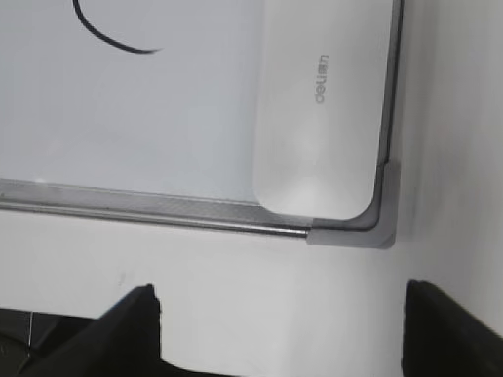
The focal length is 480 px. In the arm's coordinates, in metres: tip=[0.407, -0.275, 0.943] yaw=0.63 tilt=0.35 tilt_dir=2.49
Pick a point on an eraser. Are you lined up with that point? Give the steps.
Eraser: pixel (320, 107)
Going straight down, the gripper lands at: (301, 236)
Offset right in the picture ≈ 0.009 m
Offset up in the picture ≈ 0.067 m
Picture right, in the arm's axes = (cos(yaw), sin(yaw)) = (cos(0.63), sin(0.63)) = (0.808, 0.589)
Picture up, in the arm's axes = (-sin(yaw), cos(yaw)) = (-0.589, 0.808)
Move = offset right × picture right + offset up × picture up = 0.009 × (0.808, 0.589) + 0.067 × (-0.589, 0.808) = (-0.032, 0.059) m
New position = tip + move = (0.407, -0.275) + (-0.032, 0.059) = (0.375, -0.216) m
Length of the move = √((-0.032)² + 0.059²) = 0.067 m
Lined up (within 0.02 m)? 0.067 ≥ 0.02, so no
